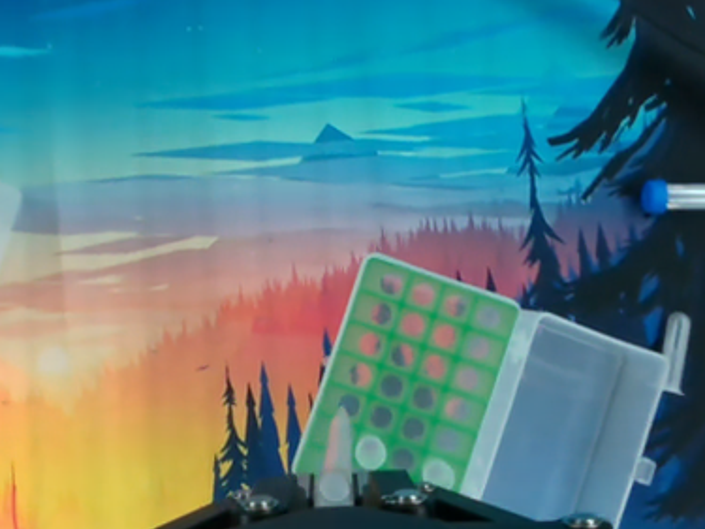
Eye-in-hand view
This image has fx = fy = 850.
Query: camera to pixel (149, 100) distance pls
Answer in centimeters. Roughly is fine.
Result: I'd estimate 59 centimeters.
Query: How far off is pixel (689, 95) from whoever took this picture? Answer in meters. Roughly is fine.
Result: Depth: 0.58 meters.
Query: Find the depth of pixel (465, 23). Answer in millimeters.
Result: I'd say 588 millimeters.
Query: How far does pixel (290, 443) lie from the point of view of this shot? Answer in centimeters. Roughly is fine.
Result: About 57 centimeters from the camera.
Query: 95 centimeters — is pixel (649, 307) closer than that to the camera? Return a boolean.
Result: true
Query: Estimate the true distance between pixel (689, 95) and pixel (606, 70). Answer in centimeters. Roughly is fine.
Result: I get 6 centimeters.
